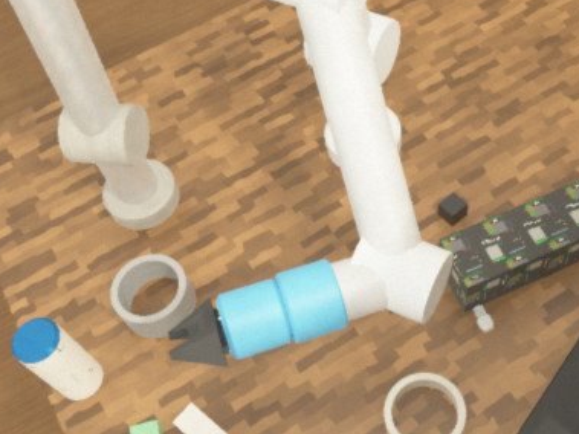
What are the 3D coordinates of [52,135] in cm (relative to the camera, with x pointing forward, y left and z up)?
(116.4, 34.7, 12.0)

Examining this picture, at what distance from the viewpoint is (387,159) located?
0.752m

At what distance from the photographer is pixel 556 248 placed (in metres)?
0.866

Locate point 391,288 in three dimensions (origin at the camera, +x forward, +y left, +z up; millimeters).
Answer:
(755, -103, -72)

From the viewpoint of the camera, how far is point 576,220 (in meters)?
0.880

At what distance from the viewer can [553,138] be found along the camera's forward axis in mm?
1029

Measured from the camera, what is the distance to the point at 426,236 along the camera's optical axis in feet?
3.214

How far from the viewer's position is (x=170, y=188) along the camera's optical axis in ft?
3.407

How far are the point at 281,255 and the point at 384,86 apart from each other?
0.313 metres

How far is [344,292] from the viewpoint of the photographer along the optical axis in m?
0.754

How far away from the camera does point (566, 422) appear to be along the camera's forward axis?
0.818 m

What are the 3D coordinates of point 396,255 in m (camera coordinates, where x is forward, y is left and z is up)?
(0.758, -0.108, -0.039)

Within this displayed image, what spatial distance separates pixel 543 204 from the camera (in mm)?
899
